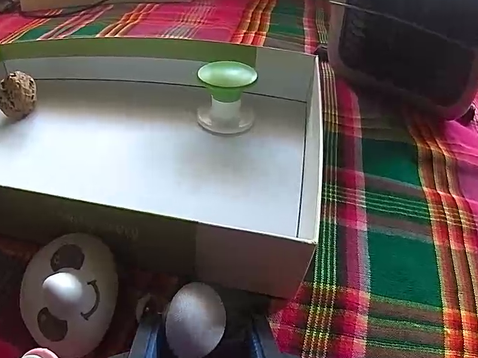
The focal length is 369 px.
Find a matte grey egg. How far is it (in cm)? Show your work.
Location: (195, 320)
Opposite edges: (177, 357), (212, 287)
Apparent size = sqrt((212 - 177)^2 + (357 - 287)^2) = 78 px
Real size ≈ 2.6 cm
Distance = focal length * real size / apparent size = 369 * 2.6 / 78 = 12.3 cm
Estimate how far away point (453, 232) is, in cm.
15.7
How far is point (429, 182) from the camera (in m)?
0.181
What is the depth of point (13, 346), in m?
0.125
